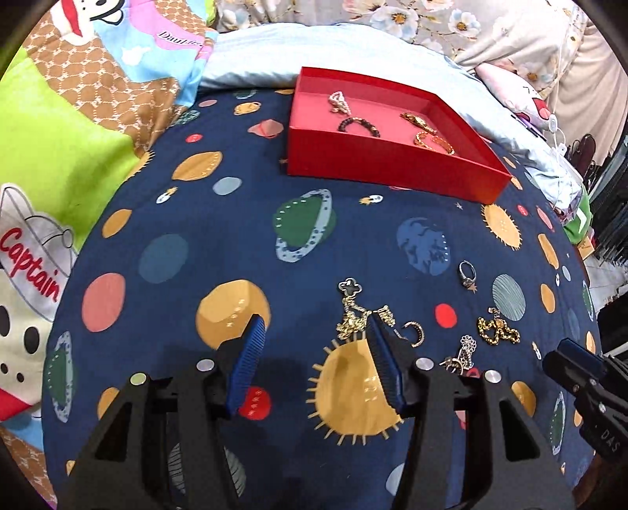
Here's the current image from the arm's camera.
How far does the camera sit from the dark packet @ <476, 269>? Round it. dark packet not found
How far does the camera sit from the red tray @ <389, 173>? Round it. about 20cm
